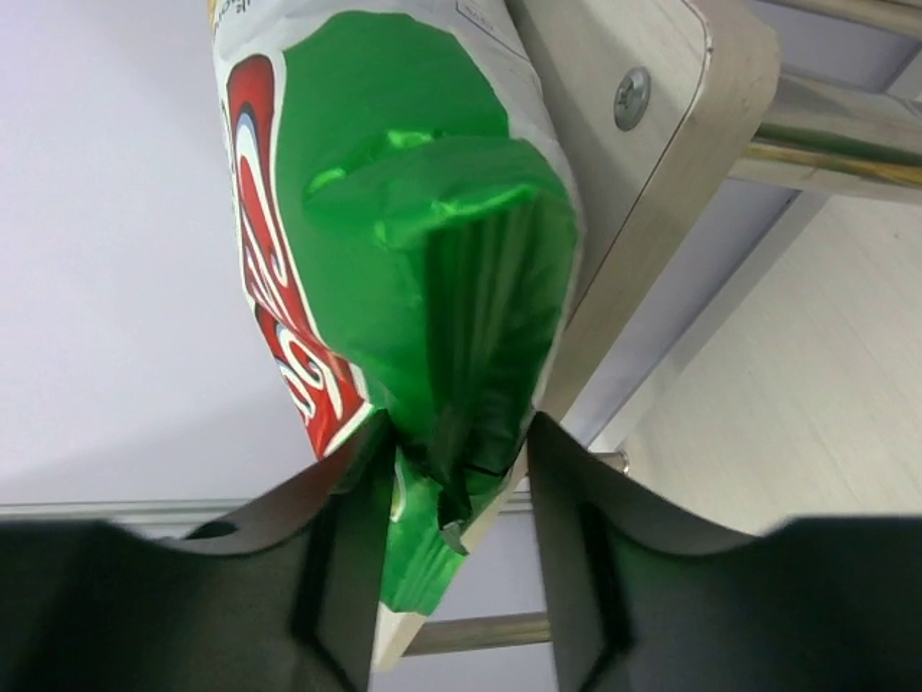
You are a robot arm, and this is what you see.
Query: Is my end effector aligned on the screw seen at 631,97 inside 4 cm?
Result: No.
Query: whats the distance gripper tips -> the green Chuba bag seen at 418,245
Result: Something like 7.6 cm.
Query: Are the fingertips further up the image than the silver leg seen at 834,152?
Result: No.
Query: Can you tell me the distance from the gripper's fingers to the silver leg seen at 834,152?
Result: My estimate: 10.5 cm.
